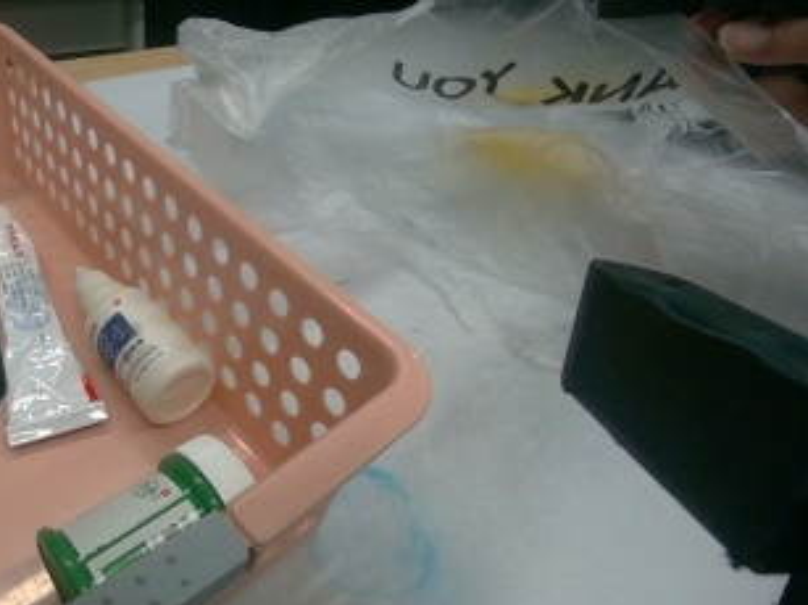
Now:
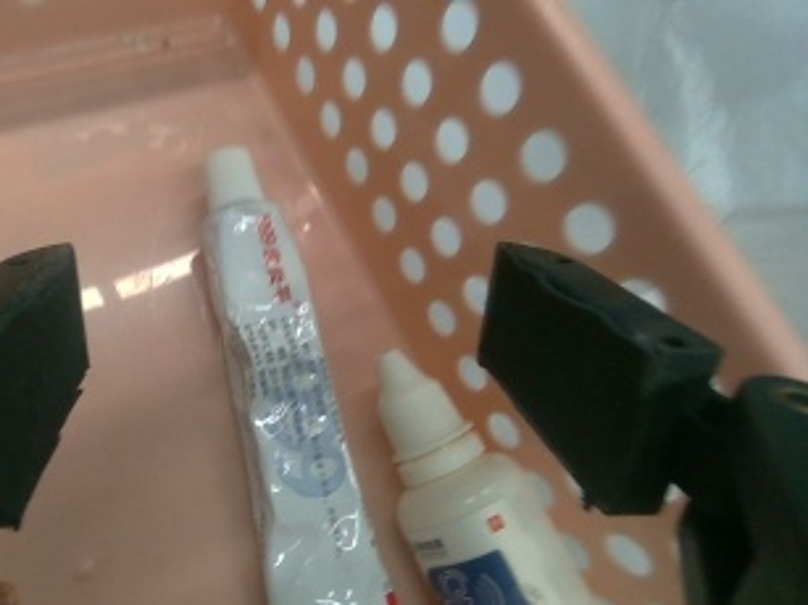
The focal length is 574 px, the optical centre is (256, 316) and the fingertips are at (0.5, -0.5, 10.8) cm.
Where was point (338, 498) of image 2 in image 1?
[46, 329]
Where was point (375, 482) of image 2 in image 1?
[73, 321]
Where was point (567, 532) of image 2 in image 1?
[159, 300]
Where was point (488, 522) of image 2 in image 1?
[113, 302]
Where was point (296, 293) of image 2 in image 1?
[26, 252]
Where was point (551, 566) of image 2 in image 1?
[149, 314]
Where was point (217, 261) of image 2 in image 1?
out of view
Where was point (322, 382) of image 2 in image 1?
[37, 282]
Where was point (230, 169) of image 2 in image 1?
out of view
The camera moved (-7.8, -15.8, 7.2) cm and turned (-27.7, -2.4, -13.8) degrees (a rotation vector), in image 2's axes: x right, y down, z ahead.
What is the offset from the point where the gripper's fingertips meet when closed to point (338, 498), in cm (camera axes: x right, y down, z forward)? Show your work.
In image 1: (46, 329)
Lens distortion: small
Corrected for the turn = (46, 329) rotated by (27.7, 2.4, 13.8) degrees = (86, -22)
Parallax in y = -22 - 498 = -520 px
Pixels from centre = -22 - 316 = -338 px
Depth = (focal length · move down - pixels from centre · move ahead) / parallax = (574 · (-15.8) - (-338) · 7.2) / (-520) = (-9069.2 - (-2433.6)) / (-520) = -6635.6 / (-520) = 12.8 cm
Right of the camera = (x - centre x) · depth / focal length = (338 - 256) · 12.8 / 574 = 1.8 cm
Down from the camera = (y - centre y) · depth / focal length = (498 - 316) · 12.8 / 574 = 4.1 cm
From the fingertips = (right, down, depth) - fingertips = (1.8, 4.1, 12.8) - (0.5, -0.5, 10.8) = (1.3, 4.6, 2.0) cm
Between the fingers? no
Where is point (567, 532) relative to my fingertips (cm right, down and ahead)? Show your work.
In image 1: (159, 300)
Lens distortion: small
Corrected for the turn = (159, 300) rotated by (27.7, 2.4, 13.8) degrees = (216, -27)
Parallax in y = -27 - 532 = -559 px
Pixels from centre = -27 - 316 = -343 px
Depth = (focal length · move down - pixels from centre · move ahead) / parallax = (574 · (-15.8) - (-343) · 7.2) / (-559) = (-9069.2 - (-2469.6)) / (-559) = -6599.6 / (-559) = 11.8 cm
Right of the camera = (x - centre x) · depth / focal length = (567 - 256) · 11.8 / 574 = 6.4 cm
Down from the camera = (y - centre y) · depth / focal length = (532 - 316) · 11.8 / 574 = 4.4 cm
From the fingertips = (right, down, depth) - fingertips = (6.4, 4.4, 11.8) - (0.5, -0.5, 10.8) = (5.9, 4.9, 1.0) cm
Between the fingers? no
